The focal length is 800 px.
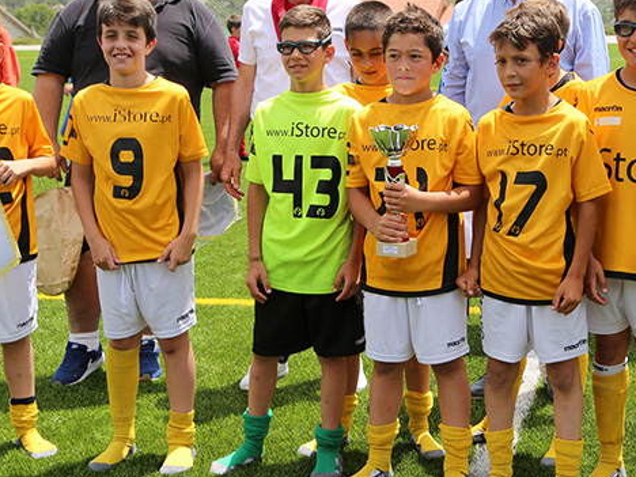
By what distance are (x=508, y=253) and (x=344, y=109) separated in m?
0.89

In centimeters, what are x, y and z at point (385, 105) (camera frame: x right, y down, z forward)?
(26, -52, 311)

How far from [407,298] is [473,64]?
4.55 ft

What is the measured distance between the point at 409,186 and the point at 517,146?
0.42m

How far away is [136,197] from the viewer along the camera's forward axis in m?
3.44

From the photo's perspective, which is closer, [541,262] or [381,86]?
[541,262]

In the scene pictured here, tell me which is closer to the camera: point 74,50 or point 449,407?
point 449,407

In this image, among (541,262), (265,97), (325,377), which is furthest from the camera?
(265,97)

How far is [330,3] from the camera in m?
4.12

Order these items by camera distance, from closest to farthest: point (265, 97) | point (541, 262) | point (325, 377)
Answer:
point (541, 262) < point (325, 377) < point (265, 97)

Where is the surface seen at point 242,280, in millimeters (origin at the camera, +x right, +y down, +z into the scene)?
(-616, 348, 6706)

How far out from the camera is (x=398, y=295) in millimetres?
3121

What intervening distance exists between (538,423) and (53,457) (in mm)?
2288

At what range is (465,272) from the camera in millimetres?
3165

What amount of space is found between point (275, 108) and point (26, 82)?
27233mm

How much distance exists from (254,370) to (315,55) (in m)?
1.37

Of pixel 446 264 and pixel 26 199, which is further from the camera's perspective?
pixel 26 199

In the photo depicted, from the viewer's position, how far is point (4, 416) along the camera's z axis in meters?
4.26

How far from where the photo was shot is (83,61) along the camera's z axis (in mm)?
4125

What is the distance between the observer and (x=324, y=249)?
129 inches

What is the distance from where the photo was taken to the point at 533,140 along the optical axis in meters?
2.88

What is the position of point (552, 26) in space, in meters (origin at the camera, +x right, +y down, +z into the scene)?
(0.85, -0.77, 2.85)

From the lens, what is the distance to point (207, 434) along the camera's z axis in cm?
393
